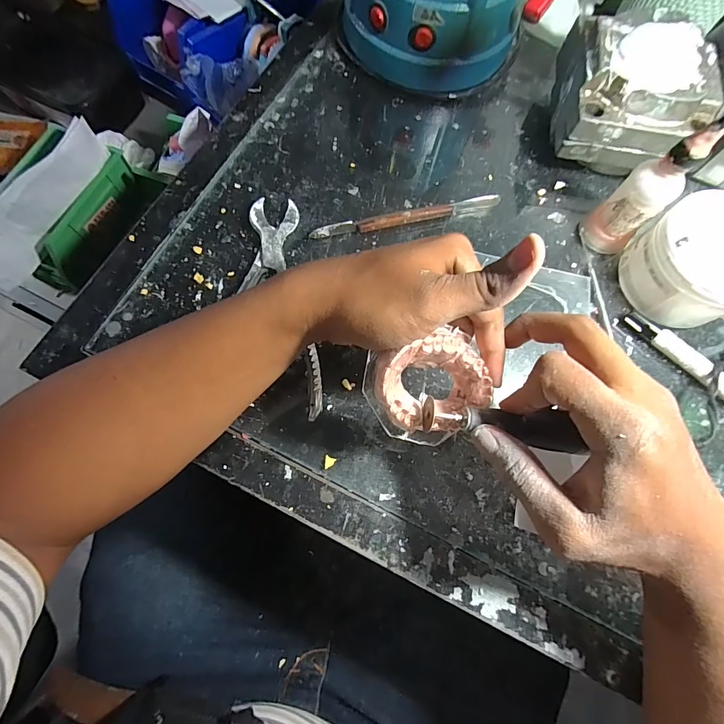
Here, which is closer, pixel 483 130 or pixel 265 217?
pixel 265 217

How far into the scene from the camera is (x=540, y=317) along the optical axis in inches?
9.04

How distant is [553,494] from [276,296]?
18.2 cm

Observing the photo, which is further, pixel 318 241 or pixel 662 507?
pixel 318 241

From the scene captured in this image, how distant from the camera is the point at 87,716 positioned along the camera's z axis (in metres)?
0.379

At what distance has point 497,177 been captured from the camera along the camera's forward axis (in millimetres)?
370

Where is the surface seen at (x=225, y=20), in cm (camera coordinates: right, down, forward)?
(-17.5, -43.6, 49.7)

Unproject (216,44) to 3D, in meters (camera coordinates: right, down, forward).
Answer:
(-0.189, -0.411, 0.504)

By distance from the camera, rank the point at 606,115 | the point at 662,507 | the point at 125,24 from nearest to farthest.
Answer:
the point at 662,507, the point at 606,115, the point at 125,24

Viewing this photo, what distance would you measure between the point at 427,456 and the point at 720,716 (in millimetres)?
193

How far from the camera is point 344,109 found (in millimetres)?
386

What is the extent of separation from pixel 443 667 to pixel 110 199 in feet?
2.269

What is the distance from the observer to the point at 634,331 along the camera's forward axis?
325 mm

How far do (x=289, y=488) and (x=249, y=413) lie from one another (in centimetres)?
6.3

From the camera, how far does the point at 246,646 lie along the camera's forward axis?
16.56 inches

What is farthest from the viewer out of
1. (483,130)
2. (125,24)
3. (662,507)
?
(125,24)

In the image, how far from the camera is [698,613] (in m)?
0.191

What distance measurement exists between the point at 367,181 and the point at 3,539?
1.202ft

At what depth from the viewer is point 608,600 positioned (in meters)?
0.270

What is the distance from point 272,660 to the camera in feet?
1.359

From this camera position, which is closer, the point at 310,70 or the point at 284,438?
the point at 284,438

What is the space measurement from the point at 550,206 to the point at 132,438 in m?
0.385

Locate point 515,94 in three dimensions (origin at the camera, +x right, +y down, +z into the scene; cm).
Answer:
(15.8, -27.6, 40.1)
